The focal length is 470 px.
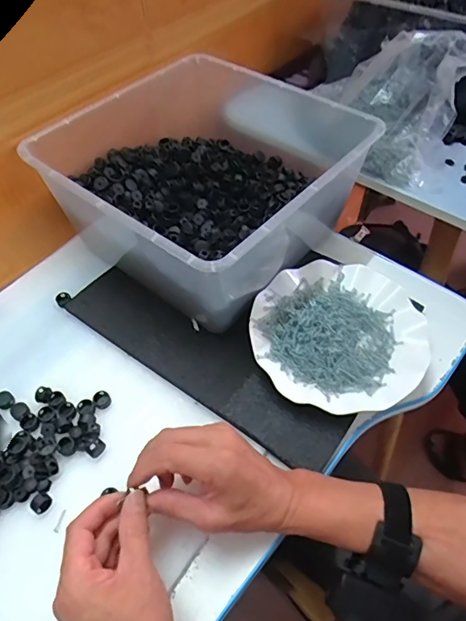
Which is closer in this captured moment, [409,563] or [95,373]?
[409,563]

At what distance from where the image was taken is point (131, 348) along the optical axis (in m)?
0.526

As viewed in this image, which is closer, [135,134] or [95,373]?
[95,373]

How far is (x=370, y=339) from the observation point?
0.514 m

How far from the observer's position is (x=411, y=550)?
0.362 m

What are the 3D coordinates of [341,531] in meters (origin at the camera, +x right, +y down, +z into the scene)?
(0.087, 0.178, 0.380)

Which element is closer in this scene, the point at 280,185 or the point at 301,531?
the point at 301,531

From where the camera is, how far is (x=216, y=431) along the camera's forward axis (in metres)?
0.388

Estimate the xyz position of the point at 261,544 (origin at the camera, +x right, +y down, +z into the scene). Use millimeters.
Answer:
(25, 201, 406)

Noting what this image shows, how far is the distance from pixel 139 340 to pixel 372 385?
0.254 meters

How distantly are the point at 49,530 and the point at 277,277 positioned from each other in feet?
1.115

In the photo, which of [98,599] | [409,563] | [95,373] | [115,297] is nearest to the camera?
[98,599]

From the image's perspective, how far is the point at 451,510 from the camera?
1.220ft

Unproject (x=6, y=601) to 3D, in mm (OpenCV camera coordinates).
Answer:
(-186, 239, 388)

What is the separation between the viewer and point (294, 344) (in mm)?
490

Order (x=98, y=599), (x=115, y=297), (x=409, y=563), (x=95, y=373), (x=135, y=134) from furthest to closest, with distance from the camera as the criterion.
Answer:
(x=135, y=134) → (x=115, y=297) → (x=95, y=373) → (x=409, y=563) → (x=98, y=599)

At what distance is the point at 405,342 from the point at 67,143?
0.461 metres

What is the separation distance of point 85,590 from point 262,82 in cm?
58.6

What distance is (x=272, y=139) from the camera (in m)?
0.693

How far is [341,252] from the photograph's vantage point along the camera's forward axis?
0.623 meters

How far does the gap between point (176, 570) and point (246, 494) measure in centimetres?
10.0

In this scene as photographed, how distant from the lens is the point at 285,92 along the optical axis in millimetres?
602

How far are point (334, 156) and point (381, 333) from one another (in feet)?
0.879
